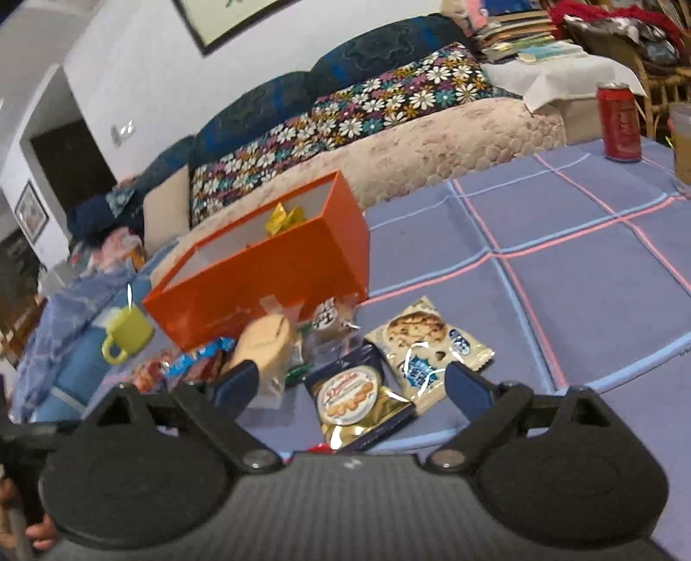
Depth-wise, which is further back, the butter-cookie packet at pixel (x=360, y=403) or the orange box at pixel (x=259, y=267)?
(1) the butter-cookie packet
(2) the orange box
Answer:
(2) the orange box
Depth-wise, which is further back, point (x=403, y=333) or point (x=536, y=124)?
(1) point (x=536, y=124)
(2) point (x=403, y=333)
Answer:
(1) point (x=536, y=124)
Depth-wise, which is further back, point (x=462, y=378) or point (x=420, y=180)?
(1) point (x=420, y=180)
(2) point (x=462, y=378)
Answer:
(1) point (x=420, y=180)
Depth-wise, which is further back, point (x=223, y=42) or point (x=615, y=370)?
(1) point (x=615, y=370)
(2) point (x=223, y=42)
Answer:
(2) point (x=223, y=42)
